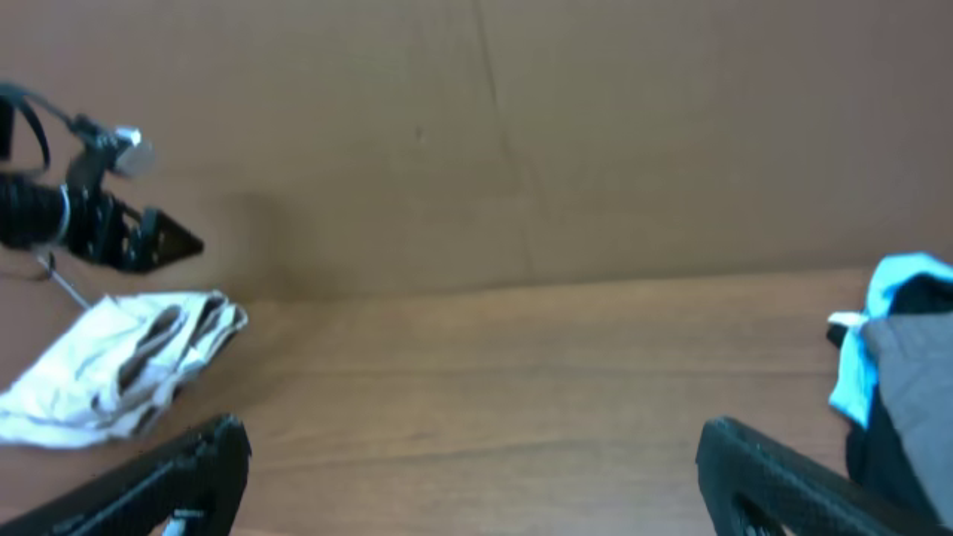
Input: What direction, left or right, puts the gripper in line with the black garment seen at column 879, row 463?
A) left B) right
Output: B
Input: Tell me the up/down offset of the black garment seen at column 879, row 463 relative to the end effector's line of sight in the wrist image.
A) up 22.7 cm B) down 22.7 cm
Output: B
